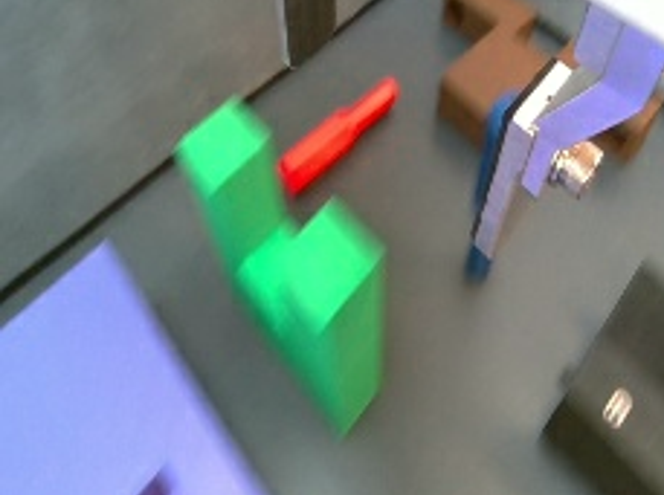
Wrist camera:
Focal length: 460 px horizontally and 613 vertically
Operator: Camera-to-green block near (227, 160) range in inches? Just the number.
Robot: 7.9
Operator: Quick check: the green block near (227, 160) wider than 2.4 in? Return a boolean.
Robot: False
